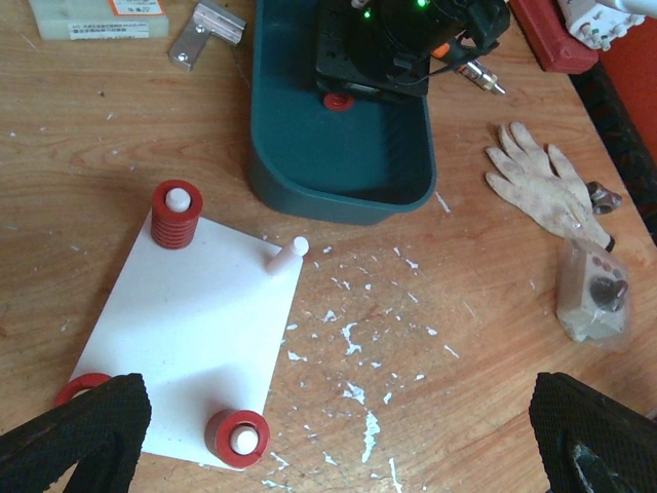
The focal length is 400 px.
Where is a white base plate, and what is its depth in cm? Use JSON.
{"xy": [192, 318], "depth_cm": 27.6}
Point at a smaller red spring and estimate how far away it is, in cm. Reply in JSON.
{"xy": [171, 228], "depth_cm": 25.1}
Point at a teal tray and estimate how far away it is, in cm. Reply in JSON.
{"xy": [359, 164], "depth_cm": 39.8}
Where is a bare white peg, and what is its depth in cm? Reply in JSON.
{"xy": [298, 247], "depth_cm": 26.2}
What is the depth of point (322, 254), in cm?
35.2
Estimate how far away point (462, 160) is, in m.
0.471
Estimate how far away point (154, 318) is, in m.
0.266
